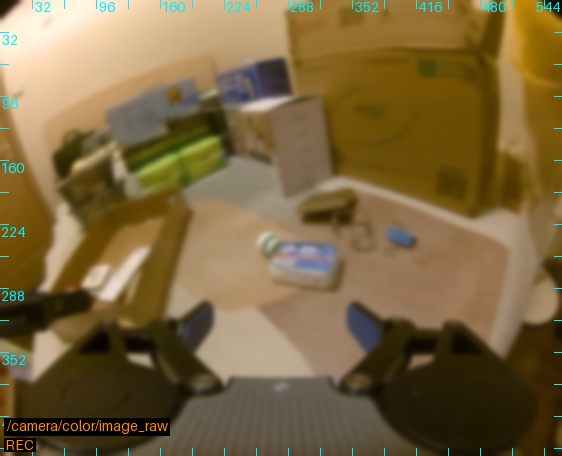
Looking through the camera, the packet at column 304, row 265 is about 31.8 cm away.
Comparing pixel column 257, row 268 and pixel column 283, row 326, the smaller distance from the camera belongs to pixel column 283, row 326.
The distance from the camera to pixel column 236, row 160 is 79.0 cm.
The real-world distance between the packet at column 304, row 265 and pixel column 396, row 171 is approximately 27.2 cm.
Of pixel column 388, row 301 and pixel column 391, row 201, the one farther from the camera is pixel column 391, row 201.
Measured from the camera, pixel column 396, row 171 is 43.8 cm away.
